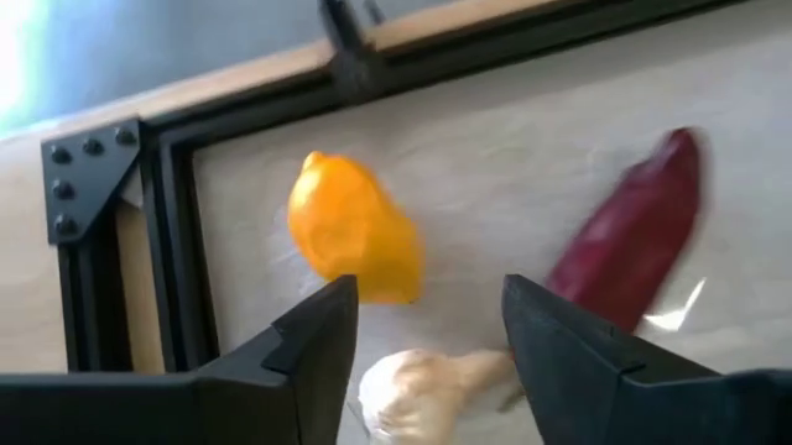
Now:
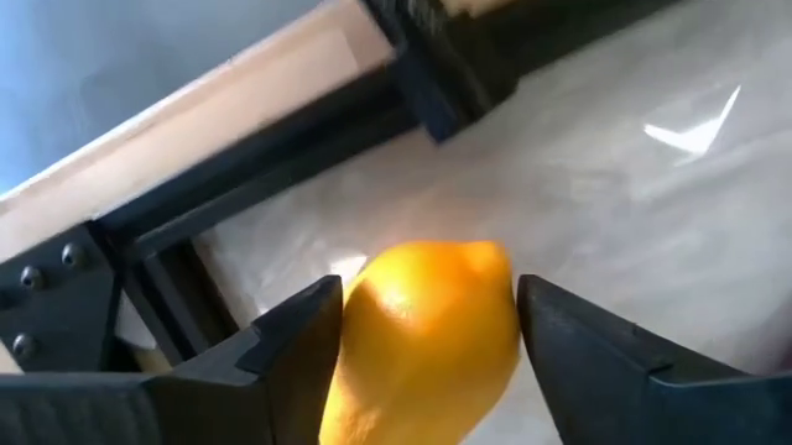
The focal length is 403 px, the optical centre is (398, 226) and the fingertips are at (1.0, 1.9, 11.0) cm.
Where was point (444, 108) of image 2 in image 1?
[351, 84]
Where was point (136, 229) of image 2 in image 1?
[165, 128]
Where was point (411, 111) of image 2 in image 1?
[335, 88]
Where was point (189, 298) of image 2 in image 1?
[177, 180]
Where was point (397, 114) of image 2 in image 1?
[329, 89]
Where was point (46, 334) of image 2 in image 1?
[77, 184]
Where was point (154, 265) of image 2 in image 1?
[165, 152]
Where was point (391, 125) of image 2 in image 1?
[325, 94]
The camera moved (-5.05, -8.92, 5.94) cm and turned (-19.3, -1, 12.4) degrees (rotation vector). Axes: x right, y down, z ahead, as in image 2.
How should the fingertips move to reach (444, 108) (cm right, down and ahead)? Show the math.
Match in image 1: (351, 84)
Lens distortion: small
Corrected for the turn = (351, 84) rotated by (19.3, 1, -12.4) degrees = (298, -78)
Disparity in y = -78 - 108 = -186 px
Pixels from centre = -78 - 226 = -304 px
Depth = (focal length * move down - pixels from centre * move ahead) / disparity = (403 * (-8.92) - (-304) * 5.94) / (-186) = (-3594.76 - (-1805.76)) / (-186) = -1789 / (-186) = 9.6 cm
Right of the camera = (x - centre x) * depth / focal length = (444 - 398) * 9.6 / 403 = 1.1 cm
Down from the camera = (y - centre y) * depth / focal length = (108 - 226) * 9.6 / 403 = -2.8 cm
From the fingertips = (right, down, depth) - fingertips = (1.1, -2.8, 9.6) - (1.0, 1.9, 11.0) = (0.1, -4.7, -1.4) cm
Would closing now pinch that exact spot? no
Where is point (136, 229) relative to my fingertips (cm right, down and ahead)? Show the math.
Match in image 1: (165, 128)
Lens distortion: small
Corrected for the turn = (165, 128) rotated by (19.3, 1, -12.4) degrees = (112, 31)
Disparity in y = 31 - 229 = -198 px
Pixels from centre = 31 - 226 = -195 px
Depth = (focal length * move down - pixels from centre * move ahead) / disparity = (403 * (-8.92) - (-195) * 5.94) / (-198) = (-3594.76 - (-1158.3)) / (-198) = -2436.46 / (-198) = 12.3 cm
Right of the camera = (x - centre x) * depth / focal length = (136 - 398) * 12.3 / 403 = -8.0 cm
Down from the camera = (y - centre y) * depth / focal length = (229 - 226) * 12.3 / 403 = 0.1 cm
From the fingertips = (right, down, depth) - fingertips = (-8.0, 0.1, 12.3) - (1.0, 1.9, 11.0) = (-9.0, -1.8, 1.3) cm
Would closing now pinch that exact spot? no
